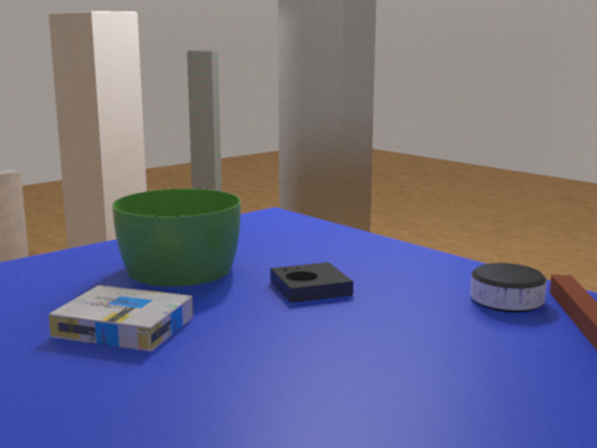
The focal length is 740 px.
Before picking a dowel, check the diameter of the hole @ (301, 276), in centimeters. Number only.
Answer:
4
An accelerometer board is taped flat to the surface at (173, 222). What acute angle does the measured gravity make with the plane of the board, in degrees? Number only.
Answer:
1
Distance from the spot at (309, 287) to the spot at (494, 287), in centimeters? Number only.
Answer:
21
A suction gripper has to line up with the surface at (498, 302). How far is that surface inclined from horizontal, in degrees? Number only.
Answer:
90
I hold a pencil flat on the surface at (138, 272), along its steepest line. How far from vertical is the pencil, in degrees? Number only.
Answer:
17
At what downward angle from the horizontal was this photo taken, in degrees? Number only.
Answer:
15
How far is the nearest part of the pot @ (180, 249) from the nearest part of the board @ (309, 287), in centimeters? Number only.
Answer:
6
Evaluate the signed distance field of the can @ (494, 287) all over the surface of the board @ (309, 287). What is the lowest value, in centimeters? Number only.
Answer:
14
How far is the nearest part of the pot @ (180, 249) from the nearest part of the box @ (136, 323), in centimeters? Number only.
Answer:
8
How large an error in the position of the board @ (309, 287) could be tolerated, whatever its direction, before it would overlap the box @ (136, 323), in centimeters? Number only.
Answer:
12
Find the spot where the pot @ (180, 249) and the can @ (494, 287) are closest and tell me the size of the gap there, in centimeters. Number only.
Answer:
30
